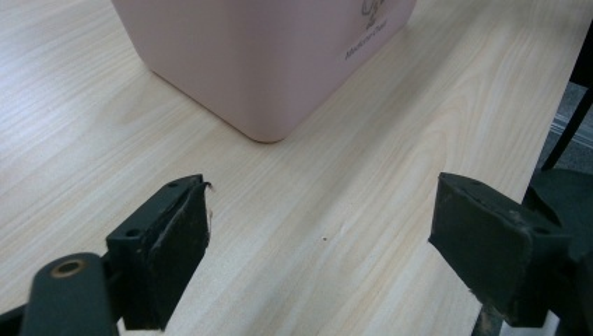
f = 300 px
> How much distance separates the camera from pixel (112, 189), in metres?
0.181
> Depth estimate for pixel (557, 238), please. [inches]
2.4
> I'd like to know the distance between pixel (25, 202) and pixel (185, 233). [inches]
6.2
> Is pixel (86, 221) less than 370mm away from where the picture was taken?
yes
